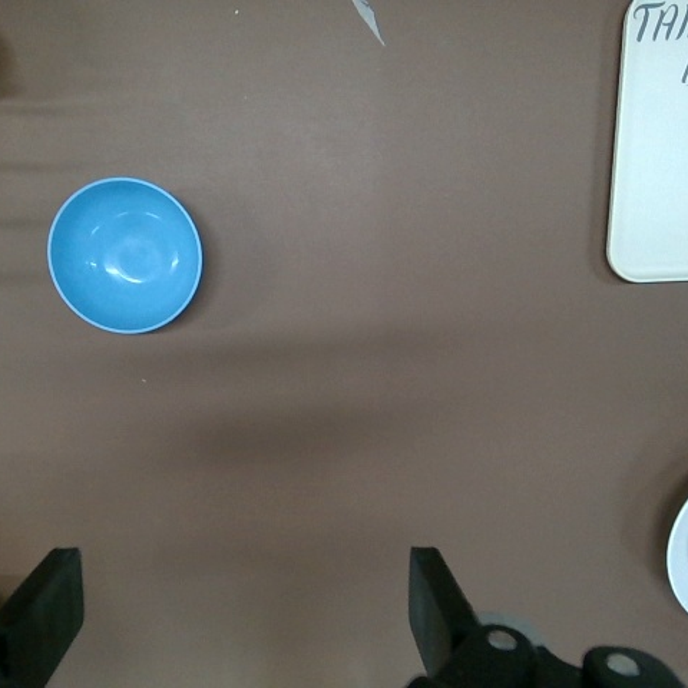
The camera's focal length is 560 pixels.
Moving sideways, through which edge could the blue bowl @ [123, 240] leave the frame only after the longer trip: left or right?
Right.

After a quarter turn to the left, which edge would the blue bowl @ [123, 240] be closer to, the top or bottom?
Bottom.

